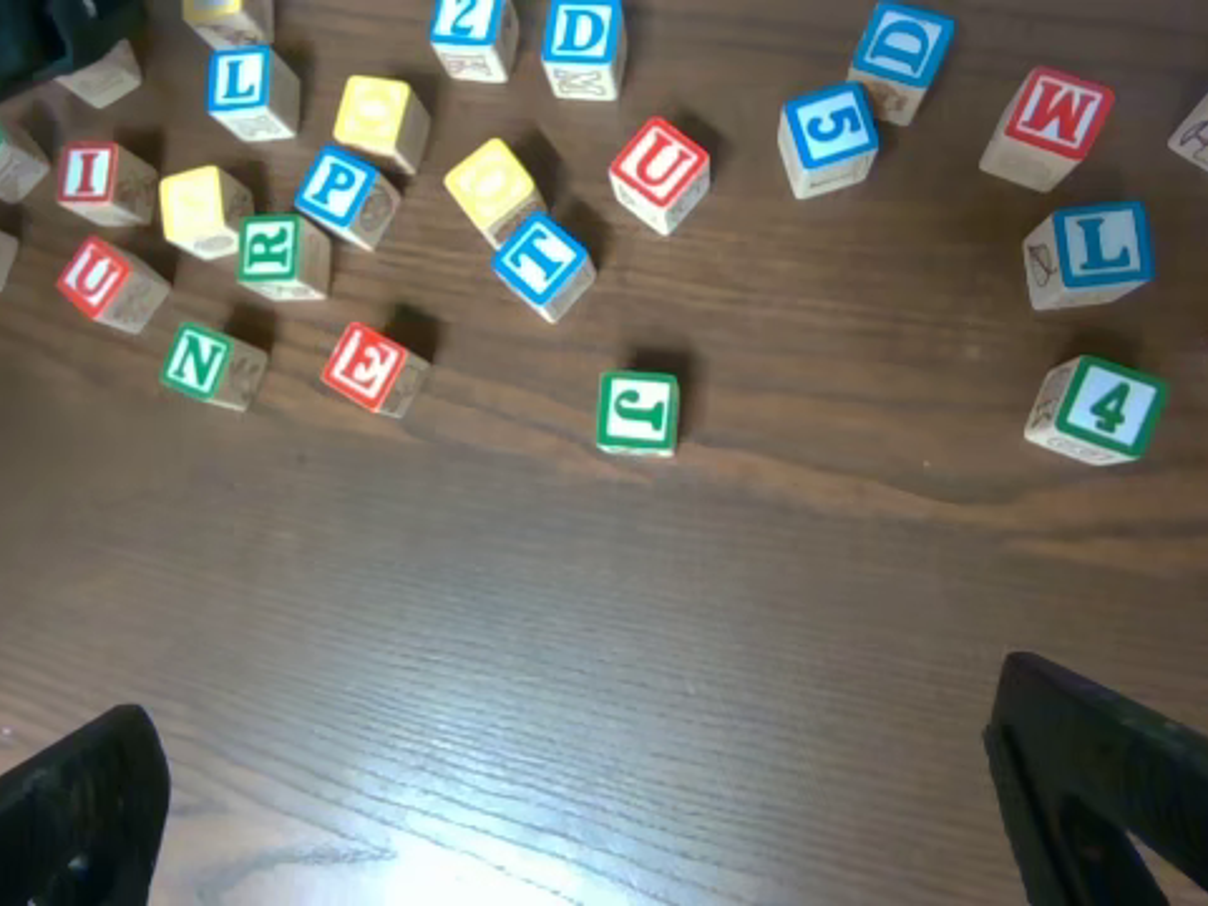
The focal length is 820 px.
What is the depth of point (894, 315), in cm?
33.4
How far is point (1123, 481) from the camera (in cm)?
31.1
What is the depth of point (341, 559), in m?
0.370
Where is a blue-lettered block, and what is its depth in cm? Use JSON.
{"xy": [346, 200], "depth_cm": 35.3}
